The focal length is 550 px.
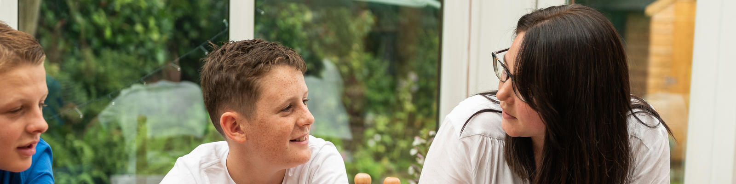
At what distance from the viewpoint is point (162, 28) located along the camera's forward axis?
2.46m

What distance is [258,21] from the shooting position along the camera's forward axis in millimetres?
2582

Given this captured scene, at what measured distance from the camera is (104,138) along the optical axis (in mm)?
2449

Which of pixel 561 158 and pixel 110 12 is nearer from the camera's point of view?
pixel 561 158

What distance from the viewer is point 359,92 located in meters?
2.84

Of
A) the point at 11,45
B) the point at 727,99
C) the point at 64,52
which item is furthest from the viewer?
the point at 64,52

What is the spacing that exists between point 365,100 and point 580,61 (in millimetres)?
1747

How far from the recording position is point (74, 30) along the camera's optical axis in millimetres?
2344

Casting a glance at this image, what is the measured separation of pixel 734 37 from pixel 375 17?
1.57 metres

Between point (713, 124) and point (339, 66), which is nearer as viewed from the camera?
point (713, 124)

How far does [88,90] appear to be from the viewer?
2.38 meters

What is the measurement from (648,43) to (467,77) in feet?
2.79

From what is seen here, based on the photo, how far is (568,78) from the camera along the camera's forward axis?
3.93 ft

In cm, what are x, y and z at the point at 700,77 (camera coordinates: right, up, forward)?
(110, 5, 182)

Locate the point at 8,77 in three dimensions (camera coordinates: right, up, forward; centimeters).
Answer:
(-64, 2, 98)

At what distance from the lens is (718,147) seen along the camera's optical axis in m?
1.80

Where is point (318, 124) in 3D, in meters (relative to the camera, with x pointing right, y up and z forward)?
(-0.25, -0.17, 2.79)

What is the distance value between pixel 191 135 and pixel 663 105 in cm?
200

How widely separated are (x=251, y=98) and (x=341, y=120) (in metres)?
1.62

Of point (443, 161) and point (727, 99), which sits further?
point (727, 99)

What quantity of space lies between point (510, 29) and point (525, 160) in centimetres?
112

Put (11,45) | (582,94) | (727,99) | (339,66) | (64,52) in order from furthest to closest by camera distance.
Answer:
(339,66), (64,52), (727,99), (582,94), (11,45)

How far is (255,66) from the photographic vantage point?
120 cm
